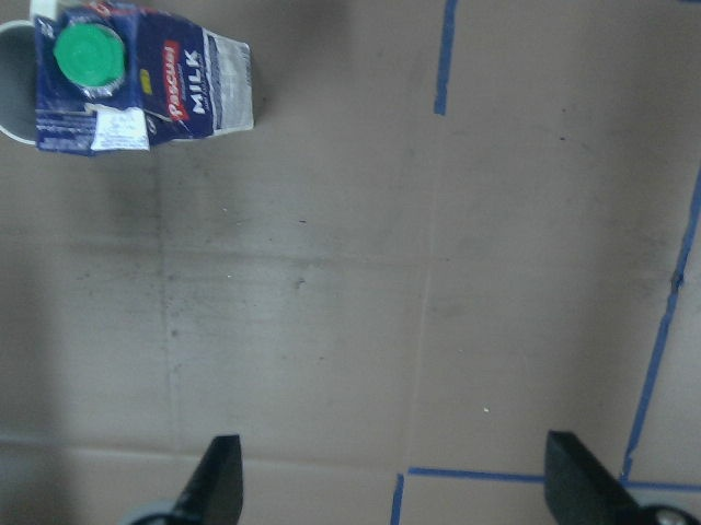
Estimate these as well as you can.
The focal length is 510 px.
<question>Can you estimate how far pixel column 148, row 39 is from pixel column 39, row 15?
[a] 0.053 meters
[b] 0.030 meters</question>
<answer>a</answer>
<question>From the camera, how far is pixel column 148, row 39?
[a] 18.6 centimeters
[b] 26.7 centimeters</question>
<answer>b</answer>
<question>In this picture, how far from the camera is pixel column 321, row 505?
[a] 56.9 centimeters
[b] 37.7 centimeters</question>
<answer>a</answer>
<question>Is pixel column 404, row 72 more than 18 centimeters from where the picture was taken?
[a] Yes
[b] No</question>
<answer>a</answer>
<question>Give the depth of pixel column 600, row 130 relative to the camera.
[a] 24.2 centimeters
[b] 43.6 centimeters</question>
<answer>b</answer>
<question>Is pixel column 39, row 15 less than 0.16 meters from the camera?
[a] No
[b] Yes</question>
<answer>a</answer>
